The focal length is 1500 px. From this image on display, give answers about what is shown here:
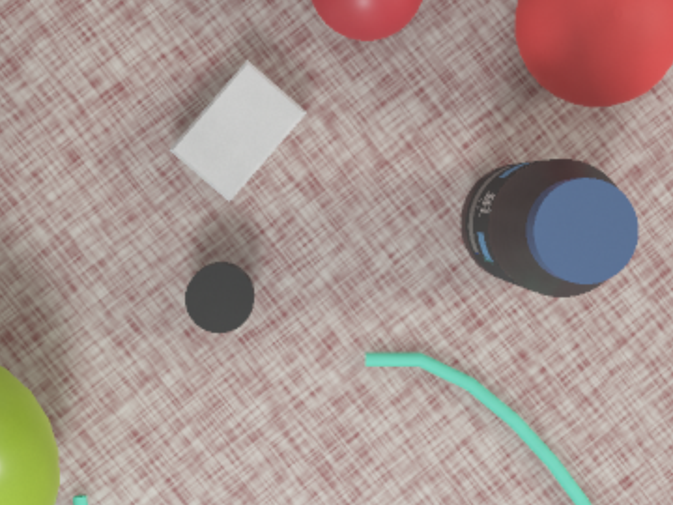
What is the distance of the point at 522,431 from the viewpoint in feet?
1.75

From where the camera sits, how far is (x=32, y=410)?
19.10 inches

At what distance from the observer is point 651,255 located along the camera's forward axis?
0.54 metres

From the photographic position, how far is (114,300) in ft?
1.74

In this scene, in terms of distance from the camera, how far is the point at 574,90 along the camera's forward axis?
1.622 feet

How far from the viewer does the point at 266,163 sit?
53.1 cm

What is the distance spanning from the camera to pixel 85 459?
0.53 meters

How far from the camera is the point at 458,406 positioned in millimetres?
537
